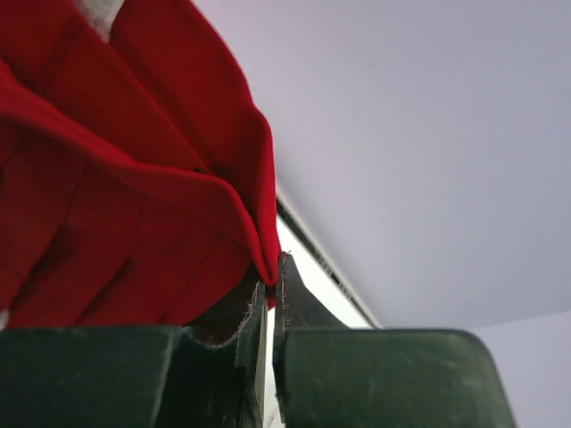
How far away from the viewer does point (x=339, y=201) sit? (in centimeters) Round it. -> It's about 71 centimeters away.
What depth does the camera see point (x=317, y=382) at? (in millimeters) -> 31 millimeters.
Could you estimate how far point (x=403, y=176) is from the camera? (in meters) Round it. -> 0.62 meters.
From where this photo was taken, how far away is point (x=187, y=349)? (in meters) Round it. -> Its depth is about 0.04 meters.
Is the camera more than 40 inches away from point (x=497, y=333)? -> No.
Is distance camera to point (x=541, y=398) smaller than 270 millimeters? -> No.
